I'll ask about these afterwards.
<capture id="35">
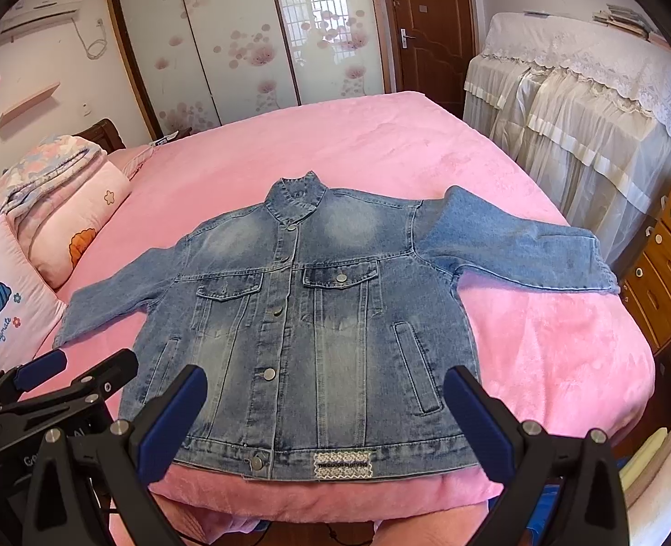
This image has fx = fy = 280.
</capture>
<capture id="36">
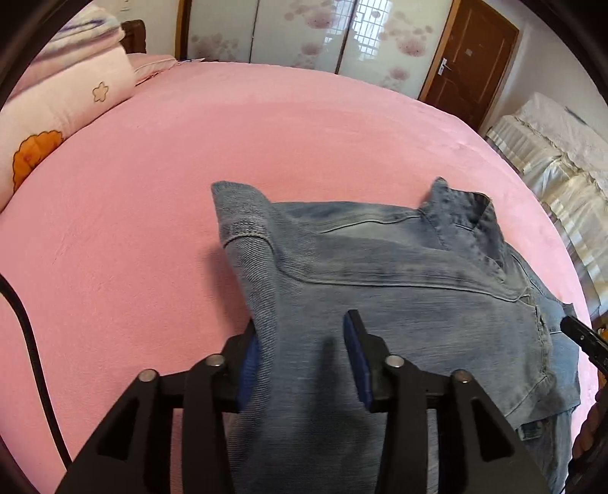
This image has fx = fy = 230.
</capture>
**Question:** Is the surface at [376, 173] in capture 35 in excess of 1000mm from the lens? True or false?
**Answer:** False.

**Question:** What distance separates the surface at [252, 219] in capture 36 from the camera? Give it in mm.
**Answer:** 134

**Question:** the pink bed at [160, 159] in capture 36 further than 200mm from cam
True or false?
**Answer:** True.

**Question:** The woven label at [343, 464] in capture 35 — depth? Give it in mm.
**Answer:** 263

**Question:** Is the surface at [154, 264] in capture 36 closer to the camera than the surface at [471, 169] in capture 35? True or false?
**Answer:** True.

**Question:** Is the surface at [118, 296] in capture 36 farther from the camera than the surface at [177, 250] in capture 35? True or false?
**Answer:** False.

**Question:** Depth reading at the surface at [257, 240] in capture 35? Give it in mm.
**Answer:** 565

